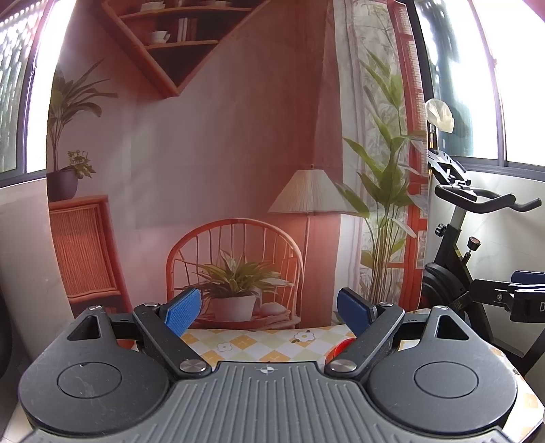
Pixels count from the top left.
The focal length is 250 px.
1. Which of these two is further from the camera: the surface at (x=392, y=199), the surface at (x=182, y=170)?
surface at (x=392, y=199)
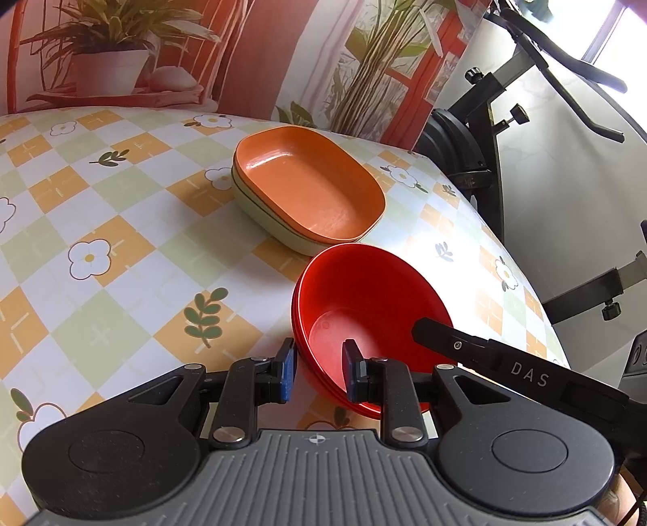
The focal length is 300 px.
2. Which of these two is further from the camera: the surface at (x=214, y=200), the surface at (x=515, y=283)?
surface at (x=515, y=283)
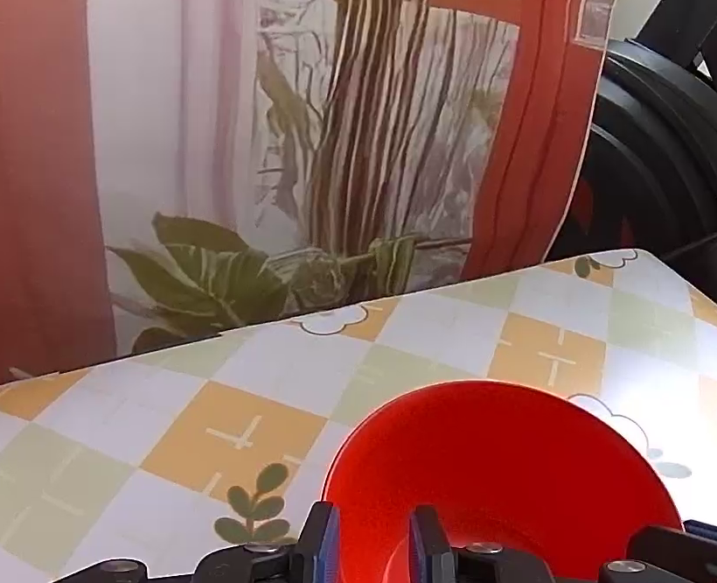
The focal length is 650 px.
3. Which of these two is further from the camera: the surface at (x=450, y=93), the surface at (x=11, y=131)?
surface at (x=450, y=93)
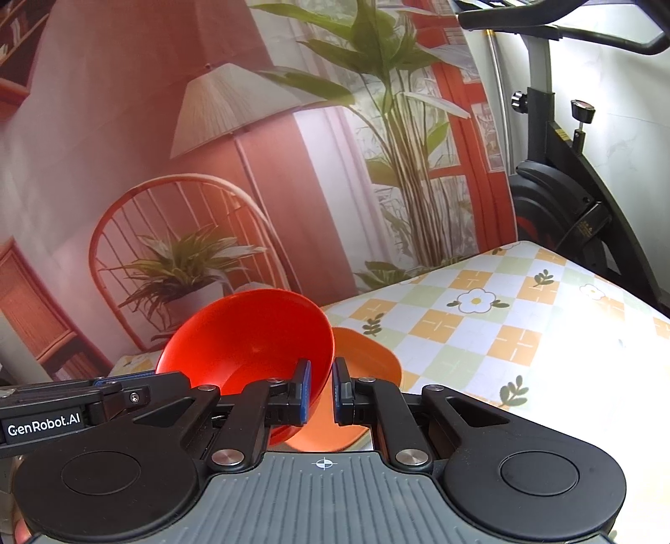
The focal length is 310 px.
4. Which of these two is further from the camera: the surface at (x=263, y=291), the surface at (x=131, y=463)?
surface at (x=263, y=291)
